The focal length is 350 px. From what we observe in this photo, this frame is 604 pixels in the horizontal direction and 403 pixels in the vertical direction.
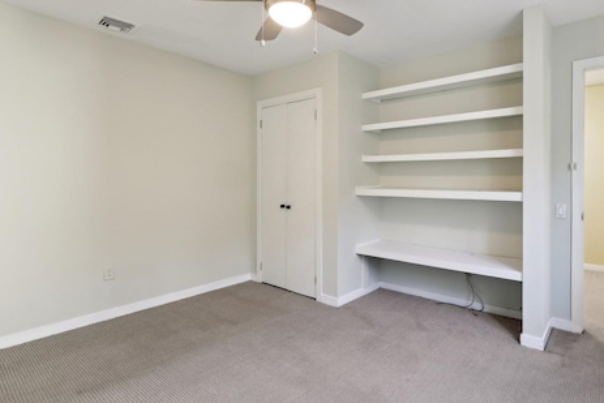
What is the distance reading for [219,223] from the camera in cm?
414

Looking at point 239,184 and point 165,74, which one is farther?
point 239,184

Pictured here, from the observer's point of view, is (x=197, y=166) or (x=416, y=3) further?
(x=197, y=166)

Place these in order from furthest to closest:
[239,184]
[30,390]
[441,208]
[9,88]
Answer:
1. [239,184]
2. [441,208]
3. [9,88]
4. [30,390]

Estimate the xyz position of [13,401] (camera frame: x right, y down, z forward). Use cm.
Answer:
(-160, 111, 223)

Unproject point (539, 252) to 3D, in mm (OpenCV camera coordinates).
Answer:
(1756, 373, 2415)

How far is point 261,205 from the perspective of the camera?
169 inches

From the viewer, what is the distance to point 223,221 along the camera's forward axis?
4.17 metres

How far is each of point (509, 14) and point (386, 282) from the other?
286cm

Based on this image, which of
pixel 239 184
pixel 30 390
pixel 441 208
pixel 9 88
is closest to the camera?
pixel 30 390

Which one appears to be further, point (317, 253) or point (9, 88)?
point (317, 253)

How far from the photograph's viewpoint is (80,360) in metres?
2.67

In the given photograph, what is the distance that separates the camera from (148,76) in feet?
11.4

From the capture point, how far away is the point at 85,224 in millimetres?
3218

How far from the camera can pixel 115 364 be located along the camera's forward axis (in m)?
2.59

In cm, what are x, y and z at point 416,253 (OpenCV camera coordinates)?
(112, 50, 329)

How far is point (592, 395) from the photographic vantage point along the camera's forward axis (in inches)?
75.4

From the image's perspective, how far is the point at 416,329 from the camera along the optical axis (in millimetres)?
2895

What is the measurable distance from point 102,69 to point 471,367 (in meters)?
3.78

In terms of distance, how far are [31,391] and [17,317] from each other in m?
0.88

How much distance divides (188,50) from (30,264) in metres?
2.26

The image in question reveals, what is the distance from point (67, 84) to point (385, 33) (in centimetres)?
270

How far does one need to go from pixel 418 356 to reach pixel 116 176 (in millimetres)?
2972
